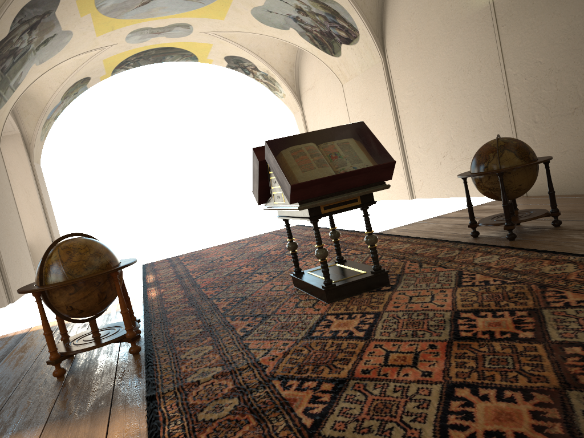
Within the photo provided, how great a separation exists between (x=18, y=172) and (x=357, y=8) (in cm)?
1351

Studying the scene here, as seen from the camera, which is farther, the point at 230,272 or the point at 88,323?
the point at 230,272

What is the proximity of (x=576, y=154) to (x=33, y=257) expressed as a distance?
18040mm

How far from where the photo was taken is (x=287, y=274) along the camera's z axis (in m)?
7.98

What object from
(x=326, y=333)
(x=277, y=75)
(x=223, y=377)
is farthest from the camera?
(x=277, y=75)

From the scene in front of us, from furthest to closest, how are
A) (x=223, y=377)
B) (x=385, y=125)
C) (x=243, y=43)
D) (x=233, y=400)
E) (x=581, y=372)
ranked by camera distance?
(x=243, y=43) → (x=385, y=125) → (x=223, y=377) → (x=233, y=400) → (x=581, y=372)

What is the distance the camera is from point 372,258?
5919 millimetres

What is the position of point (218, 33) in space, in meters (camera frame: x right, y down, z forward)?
(-2.73, -7.28, 18.87)

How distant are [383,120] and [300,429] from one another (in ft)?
44.7

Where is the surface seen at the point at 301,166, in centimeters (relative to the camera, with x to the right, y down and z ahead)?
(11, -67, 546)

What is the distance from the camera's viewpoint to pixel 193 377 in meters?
4.36

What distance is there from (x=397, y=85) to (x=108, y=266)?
11.3 m

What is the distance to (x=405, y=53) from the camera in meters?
13.7

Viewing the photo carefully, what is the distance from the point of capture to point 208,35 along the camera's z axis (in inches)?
746

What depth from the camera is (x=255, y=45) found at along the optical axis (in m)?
20.0

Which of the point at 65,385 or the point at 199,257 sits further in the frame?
the point at 199,257

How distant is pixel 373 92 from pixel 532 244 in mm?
10380

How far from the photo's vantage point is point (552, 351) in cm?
335

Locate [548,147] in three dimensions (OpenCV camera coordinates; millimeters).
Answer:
(4971, -1570, 9784)

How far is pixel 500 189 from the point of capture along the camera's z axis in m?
7.01

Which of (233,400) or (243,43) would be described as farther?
(243,43)

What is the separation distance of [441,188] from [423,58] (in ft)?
11.3

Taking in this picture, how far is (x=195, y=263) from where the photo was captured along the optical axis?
11695 millimetres
